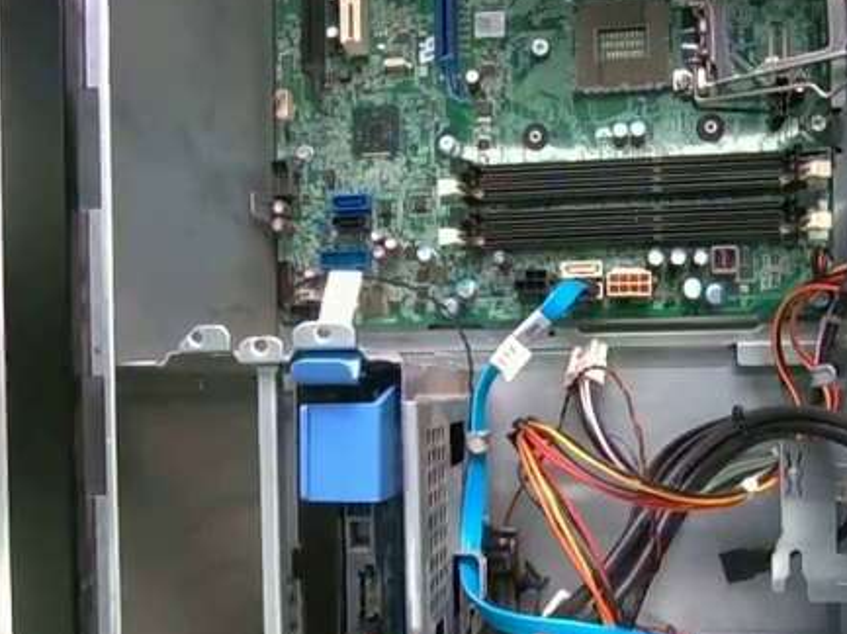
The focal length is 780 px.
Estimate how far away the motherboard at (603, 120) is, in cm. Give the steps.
True size ≈ 24.3 cm
Opposite edges: (276, 120), (832, 120)
Size in pixels = 832 - 276 = 556 px
Depth = focal length * true size / size in pixels = 780 * 24.3 / 556 = 34.1 cm
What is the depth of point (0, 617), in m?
0.397
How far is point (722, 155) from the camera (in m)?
0.323
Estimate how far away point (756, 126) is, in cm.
32.7
